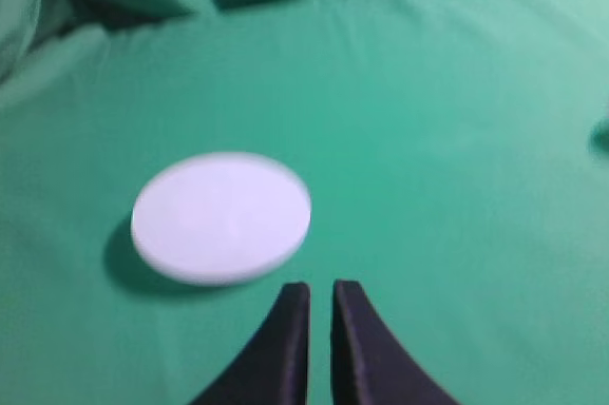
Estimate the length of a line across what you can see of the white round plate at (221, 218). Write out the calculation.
True size: about 11.7 cm
Opposite edges: (132, 218), (309, 218)
Size in the image = 309 - 132 = 177 px
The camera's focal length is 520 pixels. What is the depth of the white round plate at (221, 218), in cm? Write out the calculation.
Depth = focal length * true size / size in the image = 520 * 11.7 / 177 = 34.4 cm
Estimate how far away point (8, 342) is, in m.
0.291
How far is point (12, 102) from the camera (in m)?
0.531
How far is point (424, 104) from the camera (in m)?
0.452
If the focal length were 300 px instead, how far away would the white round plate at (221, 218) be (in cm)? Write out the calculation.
Depth = focal length * true size / size in the image = 300 * 11.7 / 177 = 19.8 cm
